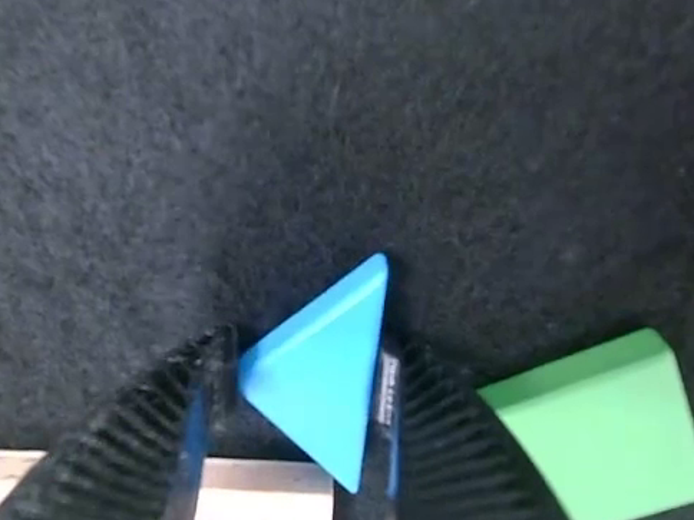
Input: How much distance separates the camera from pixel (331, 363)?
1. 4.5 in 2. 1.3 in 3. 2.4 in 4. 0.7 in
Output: 1.
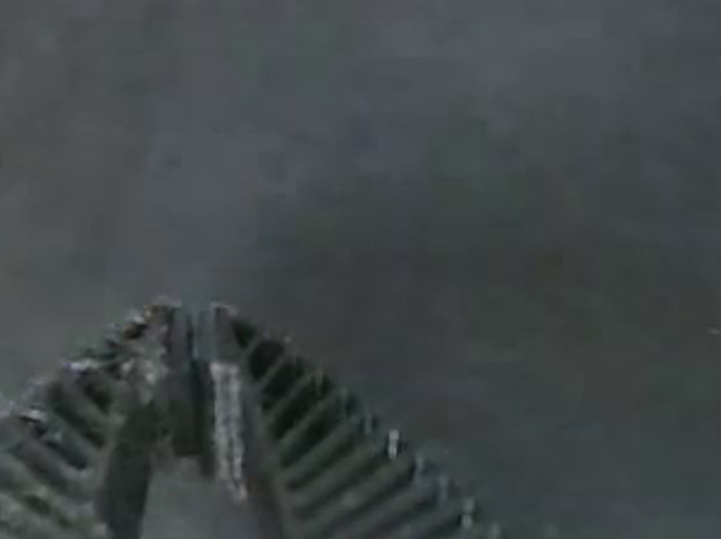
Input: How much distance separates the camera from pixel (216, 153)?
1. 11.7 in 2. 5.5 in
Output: 2.
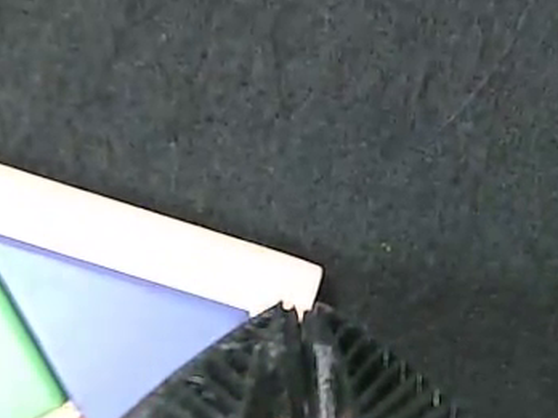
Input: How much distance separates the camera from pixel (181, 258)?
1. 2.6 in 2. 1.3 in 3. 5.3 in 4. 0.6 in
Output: 3.
